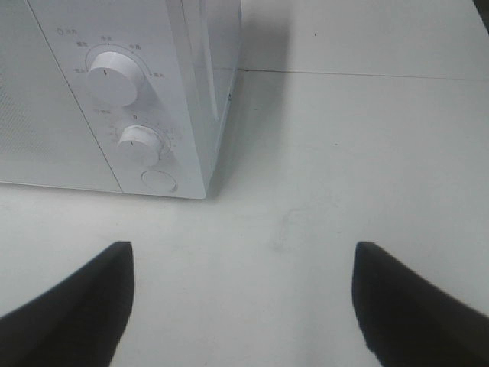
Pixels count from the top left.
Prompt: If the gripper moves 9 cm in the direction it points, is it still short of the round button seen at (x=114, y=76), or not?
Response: Yes

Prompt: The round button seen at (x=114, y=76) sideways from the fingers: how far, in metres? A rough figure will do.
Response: From here, 0.09 m left.

